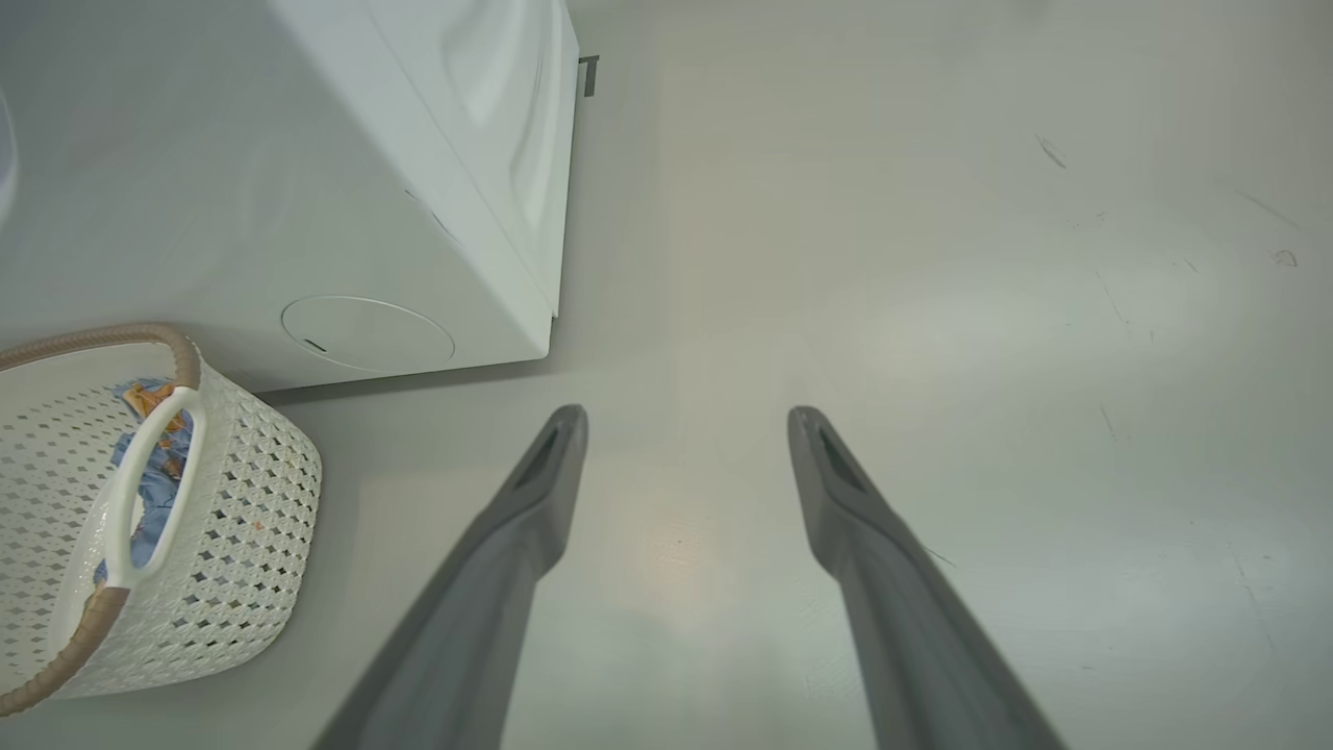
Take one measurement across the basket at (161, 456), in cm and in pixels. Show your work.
Actual size: about 22.4 cm
Endpoints: (161, 324), (161, 685)
Size in pixels = 685 - 324 = 361 px
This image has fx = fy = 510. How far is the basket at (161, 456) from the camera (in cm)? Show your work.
Distance = focal length * actual size / size in pixels = 510 * 22.4 / 361 = 31.6 cm
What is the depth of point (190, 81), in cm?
19.7
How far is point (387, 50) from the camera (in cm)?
23.7
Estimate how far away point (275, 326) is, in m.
0.348
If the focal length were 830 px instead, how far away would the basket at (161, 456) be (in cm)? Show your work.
Distance = focal length * actual size / size in pixels = 830 * 22.4 / 361 = 51.5 cm
